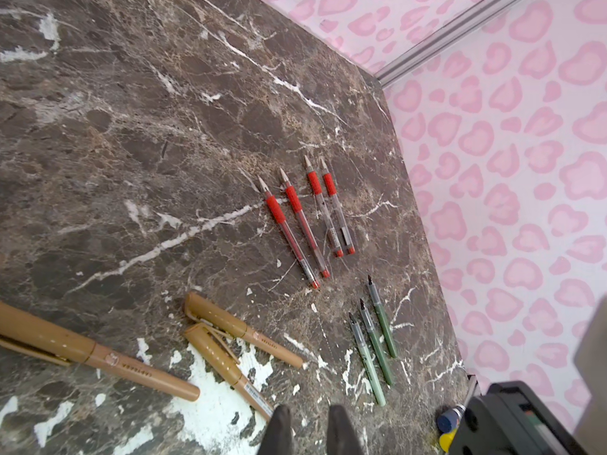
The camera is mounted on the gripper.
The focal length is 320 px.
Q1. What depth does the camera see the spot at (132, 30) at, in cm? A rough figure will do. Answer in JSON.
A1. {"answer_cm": 29}

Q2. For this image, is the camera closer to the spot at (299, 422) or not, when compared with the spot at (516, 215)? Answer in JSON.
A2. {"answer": true}

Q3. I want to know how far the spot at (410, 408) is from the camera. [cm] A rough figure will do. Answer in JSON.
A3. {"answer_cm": 47}

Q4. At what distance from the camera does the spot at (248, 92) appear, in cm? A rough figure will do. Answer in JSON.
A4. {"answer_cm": 39}

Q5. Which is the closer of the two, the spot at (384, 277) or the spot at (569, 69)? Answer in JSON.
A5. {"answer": "spot at (384, 277)"}

